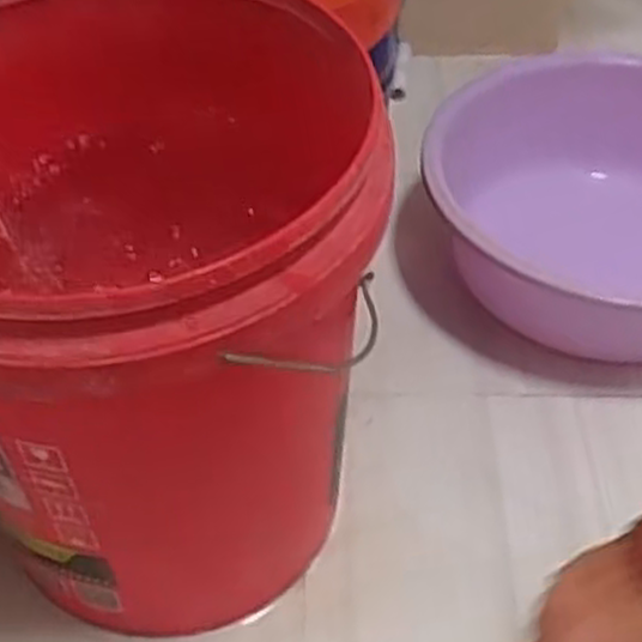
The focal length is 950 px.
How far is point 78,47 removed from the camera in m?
0.640

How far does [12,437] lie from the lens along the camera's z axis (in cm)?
51.1

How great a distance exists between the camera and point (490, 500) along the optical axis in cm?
81.1

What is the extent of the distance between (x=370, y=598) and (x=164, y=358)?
1.233 feet

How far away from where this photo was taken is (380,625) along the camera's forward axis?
2.374 ft

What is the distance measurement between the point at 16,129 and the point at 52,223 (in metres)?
0.101

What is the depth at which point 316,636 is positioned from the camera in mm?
705

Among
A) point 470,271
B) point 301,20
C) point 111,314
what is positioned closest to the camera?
point 111,314

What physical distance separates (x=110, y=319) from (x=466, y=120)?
0.612 meters

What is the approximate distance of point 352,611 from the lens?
2.371 ft

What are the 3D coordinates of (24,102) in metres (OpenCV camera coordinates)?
(-0.208, -0.154, 0.658)

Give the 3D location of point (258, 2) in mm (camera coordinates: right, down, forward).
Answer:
(-40, -203, 607)

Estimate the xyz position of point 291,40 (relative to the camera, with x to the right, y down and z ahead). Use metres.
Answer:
(-0.019, -0.181, 0.613)

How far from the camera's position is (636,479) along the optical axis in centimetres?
82.7

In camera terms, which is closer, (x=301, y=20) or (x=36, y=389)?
(x=36, y=389)

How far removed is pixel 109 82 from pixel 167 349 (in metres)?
0.304

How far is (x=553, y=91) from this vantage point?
98.1 cm

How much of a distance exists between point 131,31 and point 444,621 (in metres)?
0.491

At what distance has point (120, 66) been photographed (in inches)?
25.78

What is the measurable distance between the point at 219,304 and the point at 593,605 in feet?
0.781

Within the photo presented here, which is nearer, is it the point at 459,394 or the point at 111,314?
the point at 111,314

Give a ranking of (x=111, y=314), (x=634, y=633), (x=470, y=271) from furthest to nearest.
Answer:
(x=470, y=271), (x=634, y=633), (x=111, y=314)

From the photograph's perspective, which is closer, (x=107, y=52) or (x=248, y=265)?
(x=248, y=265)
